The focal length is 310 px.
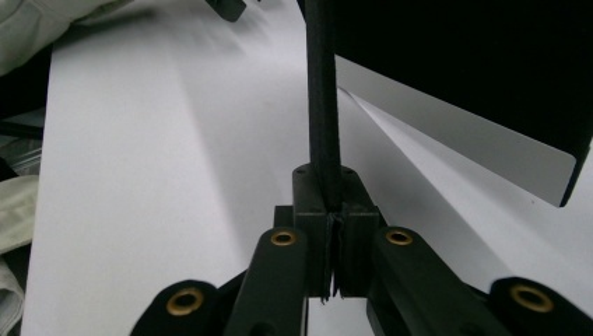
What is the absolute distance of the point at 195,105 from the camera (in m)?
0.235

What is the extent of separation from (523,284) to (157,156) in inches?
8.25

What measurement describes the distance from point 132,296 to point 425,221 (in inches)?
6.18

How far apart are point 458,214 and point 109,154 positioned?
22.9 centimetres

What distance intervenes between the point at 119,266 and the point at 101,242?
0.073ft

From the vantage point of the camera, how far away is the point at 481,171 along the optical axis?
168mm

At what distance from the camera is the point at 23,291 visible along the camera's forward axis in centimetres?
20.1

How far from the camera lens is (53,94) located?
10.78 inches

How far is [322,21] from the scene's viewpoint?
0.080 meters

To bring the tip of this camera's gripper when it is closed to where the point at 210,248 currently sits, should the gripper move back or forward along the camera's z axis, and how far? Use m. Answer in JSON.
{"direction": "forward", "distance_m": 0.053}

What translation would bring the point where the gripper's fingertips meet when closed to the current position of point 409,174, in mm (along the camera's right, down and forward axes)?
(56, -3, 61)

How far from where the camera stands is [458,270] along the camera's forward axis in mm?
141

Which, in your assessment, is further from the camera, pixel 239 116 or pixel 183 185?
pixel 239 116

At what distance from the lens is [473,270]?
0.140 m

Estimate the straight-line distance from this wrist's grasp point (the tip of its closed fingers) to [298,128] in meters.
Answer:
0.101

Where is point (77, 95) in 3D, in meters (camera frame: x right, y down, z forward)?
(-0.193, -0.064, 0.267)

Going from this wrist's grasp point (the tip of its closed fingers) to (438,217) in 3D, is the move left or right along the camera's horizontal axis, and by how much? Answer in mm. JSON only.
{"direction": "right", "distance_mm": 65}

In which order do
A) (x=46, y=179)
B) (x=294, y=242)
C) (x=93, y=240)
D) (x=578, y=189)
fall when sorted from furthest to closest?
(x=46, y=179), (x=93, y=240), (x=578, y=189), (x=294, y=242)

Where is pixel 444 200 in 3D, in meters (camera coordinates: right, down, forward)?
(0.079, 0.018, 0.161)

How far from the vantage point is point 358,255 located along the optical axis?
7.9 centimetres

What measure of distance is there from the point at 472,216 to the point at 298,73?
6.19 inches

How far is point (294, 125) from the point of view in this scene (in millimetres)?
209

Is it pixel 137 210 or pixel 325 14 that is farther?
pixel 137 210

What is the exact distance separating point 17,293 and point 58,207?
0.061 m

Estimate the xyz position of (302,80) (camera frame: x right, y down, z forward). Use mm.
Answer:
(5, -67, 234)

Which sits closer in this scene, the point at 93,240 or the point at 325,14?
the point at 325,14

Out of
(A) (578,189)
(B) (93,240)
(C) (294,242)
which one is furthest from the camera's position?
(B) (93,240)
